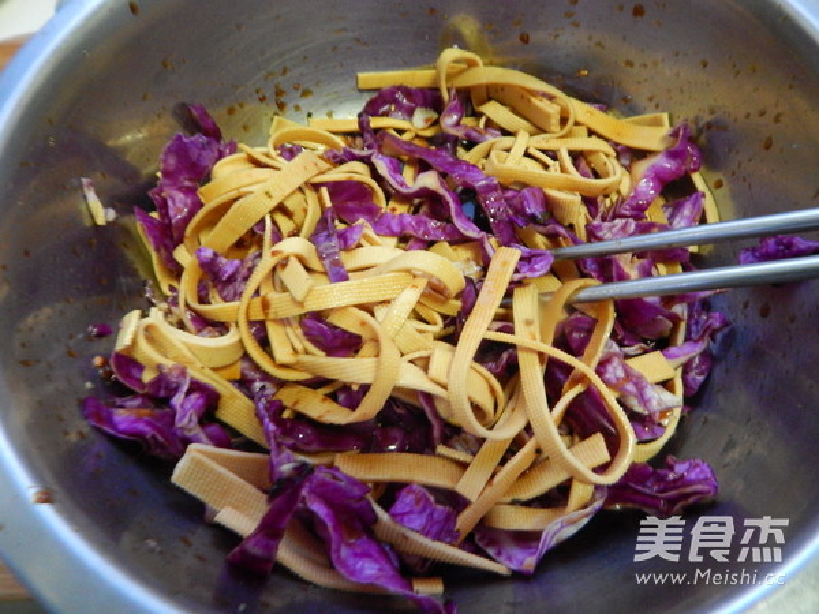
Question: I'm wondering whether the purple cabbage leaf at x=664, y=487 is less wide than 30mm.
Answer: Yes.

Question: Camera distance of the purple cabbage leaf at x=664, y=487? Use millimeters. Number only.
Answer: 251

